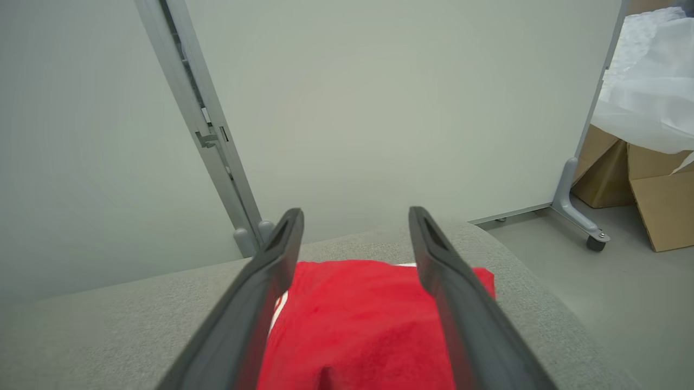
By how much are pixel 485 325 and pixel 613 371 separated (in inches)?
11.66

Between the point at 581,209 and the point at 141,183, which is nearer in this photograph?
the point at 141,183

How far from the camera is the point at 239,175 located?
574 millimetres

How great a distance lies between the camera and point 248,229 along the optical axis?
0.648 metres

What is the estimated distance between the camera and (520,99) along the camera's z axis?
61.8 centimetres

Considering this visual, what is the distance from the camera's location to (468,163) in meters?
0.692

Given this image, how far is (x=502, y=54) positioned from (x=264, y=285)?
67.2cm

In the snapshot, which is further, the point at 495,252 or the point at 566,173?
the point at 566,173

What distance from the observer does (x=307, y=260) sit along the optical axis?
0.372m

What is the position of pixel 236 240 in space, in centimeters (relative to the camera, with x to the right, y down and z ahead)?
(-27.2, 11.5, 64.5)

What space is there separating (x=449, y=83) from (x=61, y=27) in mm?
686

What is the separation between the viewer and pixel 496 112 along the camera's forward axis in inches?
24.66

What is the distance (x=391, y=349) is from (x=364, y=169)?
478mm

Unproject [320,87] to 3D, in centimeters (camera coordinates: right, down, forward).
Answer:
(-5.4, -20.7, 52.2)

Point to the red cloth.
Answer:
(354, 320)

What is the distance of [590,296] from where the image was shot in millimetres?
660

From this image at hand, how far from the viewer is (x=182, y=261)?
2.098ft

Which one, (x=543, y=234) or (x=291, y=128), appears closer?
(x=291, y=128)
